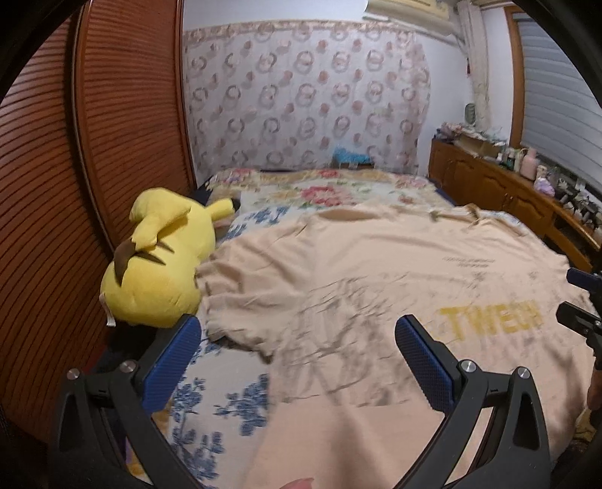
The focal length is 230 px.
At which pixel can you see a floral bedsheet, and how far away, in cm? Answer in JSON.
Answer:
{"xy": [331, 192], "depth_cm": 118.3}

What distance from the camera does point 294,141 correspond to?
6.354 ft

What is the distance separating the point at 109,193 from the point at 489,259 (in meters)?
0.954

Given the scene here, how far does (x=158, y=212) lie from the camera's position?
0.462m

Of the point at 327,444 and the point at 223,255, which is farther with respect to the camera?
the point at 223,255

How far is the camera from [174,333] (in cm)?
8.3

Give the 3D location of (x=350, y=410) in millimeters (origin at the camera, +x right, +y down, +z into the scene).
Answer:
(36, 114, 132)

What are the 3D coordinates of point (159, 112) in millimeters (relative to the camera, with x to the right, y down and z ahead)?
(-615, -608, 749)

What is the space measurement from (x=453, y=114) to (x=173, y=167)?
2546 millimetres

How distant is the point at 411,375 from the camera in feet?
0.494

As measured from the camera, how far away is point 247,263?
270 millimetres

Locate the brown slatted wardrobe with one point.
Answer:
[75,169]

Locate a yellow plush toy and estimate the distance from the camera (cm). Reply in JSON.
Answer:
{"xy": [161, 260], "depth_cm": 42.3}

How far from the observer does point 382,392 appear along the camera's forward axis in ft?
0.468

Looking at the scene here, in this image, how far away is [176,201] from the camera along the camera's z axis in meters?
0.502

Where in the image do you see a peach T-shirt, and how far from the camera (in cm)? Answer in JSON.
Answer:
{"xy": [376, 271], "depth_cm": 25.7}

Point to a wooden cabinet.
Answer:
[508,196]

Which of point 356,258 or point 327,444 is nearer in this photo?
point 327,444

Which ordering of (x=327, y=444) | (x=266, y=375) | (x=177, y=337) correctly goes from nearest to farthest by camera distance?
1. (x=177, y=337)
2. (x=327, y=444)
3. (x=266, y=375)

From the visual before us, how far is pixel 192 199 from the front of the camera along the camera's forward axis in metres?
1.057

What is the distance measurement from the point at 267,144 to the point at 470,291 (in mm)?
2049

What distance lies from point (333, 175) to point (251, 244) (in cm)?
120.1
